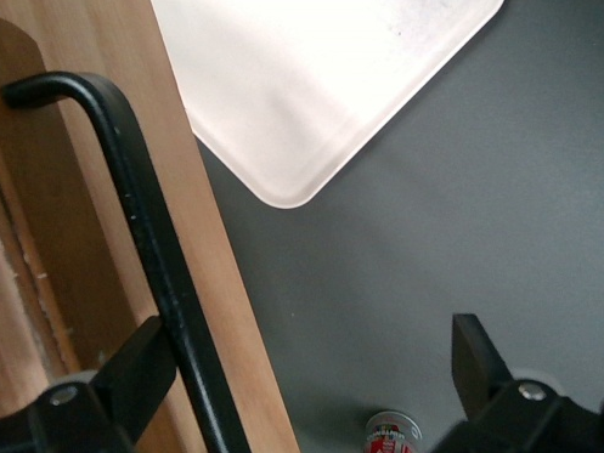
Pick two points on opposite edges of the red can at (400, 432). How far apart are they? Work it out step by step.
Physical span: about 5.1 cm
Edge pixels: (366, 432), (421, 432)
Span in pixels = 421 - 366 = 55 px
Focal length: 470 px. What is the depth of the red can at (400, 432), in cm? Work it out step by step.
Distance = focal length * physical span / span in pixels = 470 * 5.1 / 55 = 43.6 cm
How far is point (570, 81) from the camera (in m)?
0.349
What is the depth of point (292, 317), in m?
0.433
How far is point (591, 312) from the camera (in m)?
0.379
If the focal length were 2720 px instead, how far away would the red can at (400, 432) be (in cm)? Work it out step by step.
Distance = focal length * physical span / span in pixels = 2720 * 5.1 / 55 = 252.2 cm
